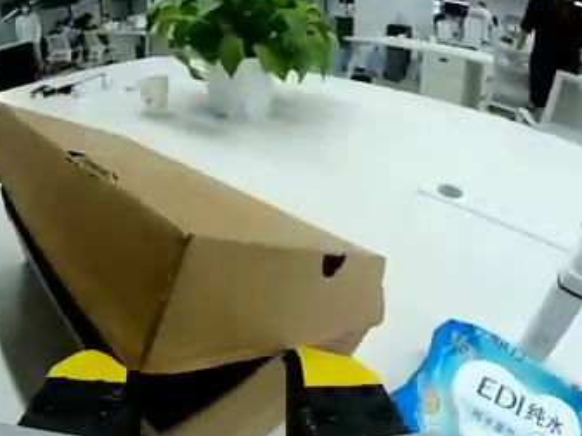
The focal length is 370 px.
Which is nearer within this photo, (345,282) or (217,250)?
(217,250)

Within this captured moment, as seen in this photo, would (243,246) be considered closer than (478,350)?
Yes

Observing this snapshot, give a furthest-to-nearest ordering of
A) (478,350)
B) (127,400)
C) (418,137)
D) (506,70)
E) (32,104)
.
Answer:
1. (506,70)
2. (32,104)
3. (418,137)
4. (478,350)
5. (127,400)

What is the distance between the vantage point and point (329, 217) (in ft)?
1.378

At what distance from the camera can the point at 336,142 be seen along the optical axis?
0.630m

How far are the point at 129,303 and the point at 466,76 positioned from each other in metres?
3.307

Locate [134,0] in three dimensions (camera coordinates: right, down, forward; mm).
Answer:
(-2541, -3718, 5026)

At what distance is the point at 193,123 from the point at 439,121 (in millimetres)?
551

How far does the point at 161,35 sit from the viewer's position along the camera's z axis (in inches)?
24.43

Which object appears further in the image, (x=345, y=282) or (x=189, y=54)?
(x=189, y=54)

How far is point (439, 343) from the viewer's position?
0.223 metres

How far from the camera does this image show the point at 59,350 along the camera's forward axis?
0.742 ft

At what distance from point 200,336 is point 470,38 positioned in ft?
19.211

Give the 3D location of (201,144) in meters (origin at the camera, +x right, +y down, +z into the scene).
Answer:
(-0.149, -0.124, 0.597)

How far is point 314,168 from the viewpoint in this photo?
0.530 m

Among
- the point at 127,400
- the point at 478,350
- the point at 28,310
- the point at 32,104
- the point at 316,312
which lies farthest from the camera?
the point at 32,104

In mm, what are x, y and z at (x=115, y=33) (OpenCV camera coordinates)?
(-2601, -2824, 4609)

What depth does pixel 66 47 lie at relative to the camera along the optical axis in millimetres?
4257

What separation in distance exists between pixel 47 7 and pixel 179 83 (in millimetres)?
5744

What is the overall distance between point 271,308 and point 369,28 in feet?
19.170

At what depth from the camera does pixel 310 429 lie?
7.2 cm

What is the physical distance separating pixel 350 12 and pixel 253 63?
18.170ft

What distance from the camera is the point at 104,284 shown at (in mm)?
84
